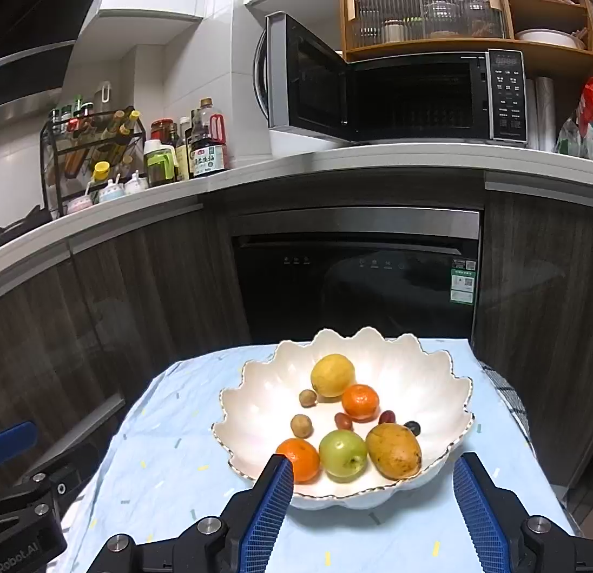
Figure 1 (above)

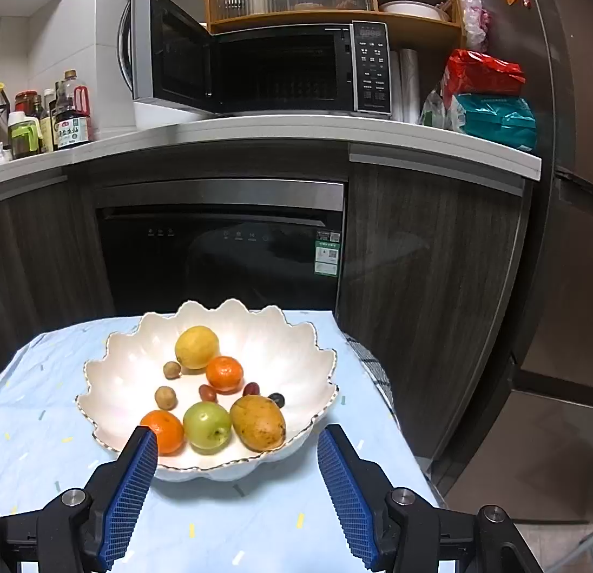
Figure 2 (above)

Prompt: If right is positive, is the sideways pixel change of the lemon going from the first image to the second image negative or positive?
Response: negative

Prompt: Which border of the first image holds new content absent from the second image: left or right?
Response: left

